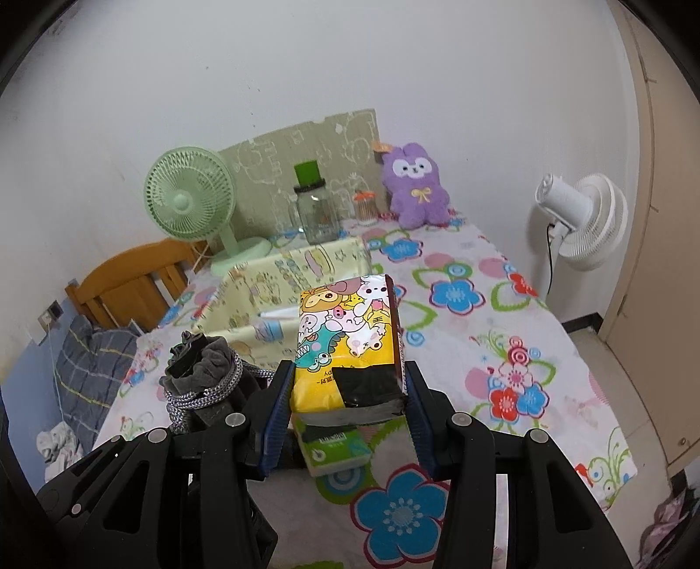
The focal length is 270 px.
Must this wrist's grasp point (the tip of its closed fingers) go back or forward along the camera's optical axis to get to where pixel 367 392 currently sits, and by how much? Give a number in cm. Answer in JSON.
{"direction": "back", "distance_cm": 3.2}

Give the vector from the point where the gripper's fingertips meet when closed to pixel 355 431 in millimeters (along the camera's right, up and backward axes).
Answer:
(6, -74, -80)

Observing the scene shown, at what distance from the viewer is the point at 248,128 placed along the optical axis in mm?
551

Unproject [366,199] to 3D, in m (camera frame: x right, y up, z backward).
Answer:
(0.043, 0.228, -0.584)

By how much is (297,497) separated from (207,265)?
0.666 m

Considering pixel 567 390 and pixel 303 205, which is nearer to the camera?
pixel 567 390

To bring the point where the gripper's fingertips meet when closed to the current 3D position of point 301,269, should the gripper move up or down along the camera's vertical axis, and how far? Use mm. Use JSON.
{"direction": "up", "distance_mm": 78}

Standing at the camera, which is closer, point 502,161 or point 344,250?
point 344,250

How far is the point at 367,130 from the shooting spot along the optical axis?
0.568 metres

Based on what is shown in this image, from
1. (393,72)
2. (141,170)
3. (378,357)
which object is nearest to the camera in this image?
(378,357)

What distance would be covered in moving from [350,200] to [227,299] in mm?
464

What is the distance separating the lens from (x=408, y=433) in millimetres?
223

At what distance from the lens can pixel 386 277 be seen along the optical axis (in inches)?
5.55

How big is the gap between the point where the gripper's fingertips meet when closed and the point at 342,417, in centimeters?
3.1

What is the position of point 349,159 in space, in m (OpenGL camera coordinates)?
(0.004, 0.352, -0.614)

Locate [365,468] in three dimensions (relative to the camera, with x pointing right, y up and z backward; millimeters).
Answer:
(16, -149, -204)

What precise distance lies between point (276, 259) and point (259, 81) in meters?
0.511

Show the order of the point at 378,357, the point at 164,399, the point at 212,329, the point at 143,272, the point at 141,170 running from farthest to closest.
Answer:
the point at 143,272 > the point at 141,170 > the point at 164,399 > the point at 212,329 > the point at 378,357

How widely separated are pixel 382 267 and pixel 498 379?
0.280 meters

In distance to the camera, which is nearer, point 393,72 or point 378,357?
point 378,357

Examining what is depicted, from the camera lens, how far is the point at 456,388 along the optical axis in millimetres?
247

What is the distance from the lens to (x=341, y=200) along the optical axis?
67.9 cm

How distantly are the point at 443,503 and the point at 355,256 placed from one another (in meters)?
0.301

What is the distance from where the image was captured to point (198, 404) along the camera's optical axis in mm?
95

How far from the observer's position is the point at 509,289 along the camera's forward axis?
0.343 m

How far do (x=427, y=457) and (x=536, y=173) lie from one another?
0.866m

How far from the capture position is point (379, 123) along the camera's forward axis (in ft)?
1.822
